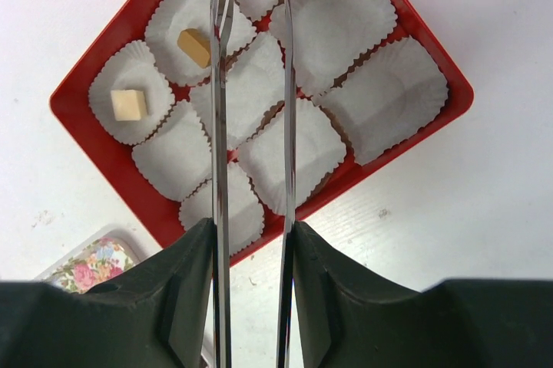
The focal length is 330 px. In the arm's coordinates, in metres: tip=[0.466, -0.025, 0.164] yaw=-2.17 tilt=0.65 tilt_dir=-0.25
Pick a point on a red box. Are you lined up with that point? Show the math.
Red box: pixel (156, 210)
Going straight down, the gripper lands at: (297, 161)
Offset right in the image ≈ -0.122 m
Offset up in the image ≈ -0.045 m
Image right, in the arm's axes = (cos(yaw), sin(yaw)) = (cos(-2.17), sin(-2.17)) = (-0.564, -0.826)
Image up, in the arm's axes = (-sin(yaw), cos(yaw)) = (0.826, -0.564)
Move = offset right × image right + offset up × image up = -0.122 × (-0.564, -0.826) + (-0.045) × (0.826, -0.564) = (0.032, 0.126) m
Target = tip + move = (0.466, -0.025) + (0.032, 0.126) = (0.498, 0.101) m
Length of the move = √(0.032² + 0.126²) = 0.130 m
Lined up (within 0.02 m)? 0.130 ≥ 0.02, so no
